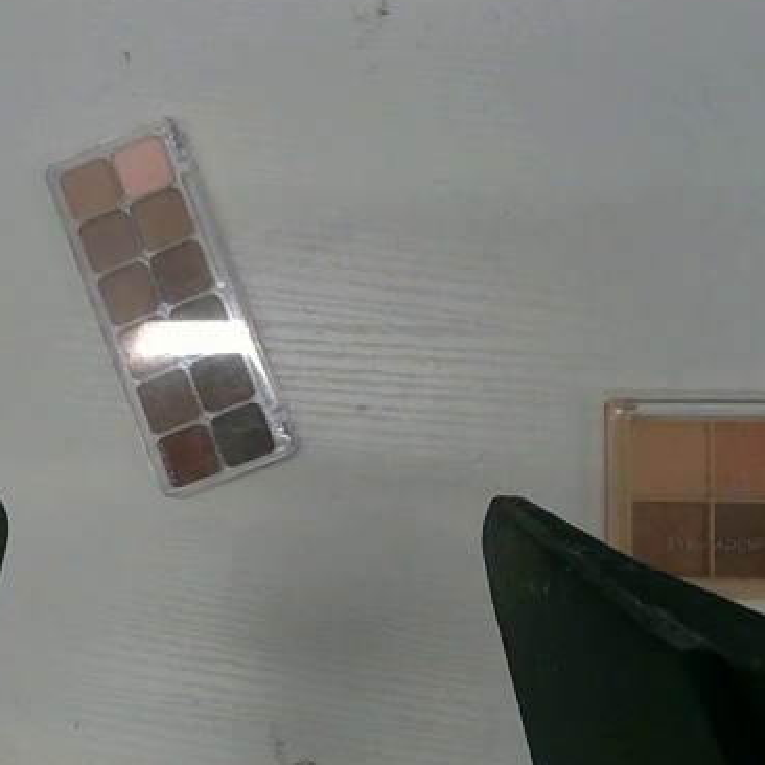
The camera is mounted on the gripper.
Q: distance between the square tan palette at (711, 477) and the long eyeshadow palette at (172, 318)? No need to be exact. 0.19m.
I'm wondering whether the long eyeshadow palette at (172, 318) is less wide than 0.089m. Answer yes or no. Yes.
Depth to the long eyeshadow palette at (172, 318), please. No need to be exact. 0.29m.
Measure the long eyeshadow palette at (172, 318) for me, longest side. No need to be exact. 0.13m.
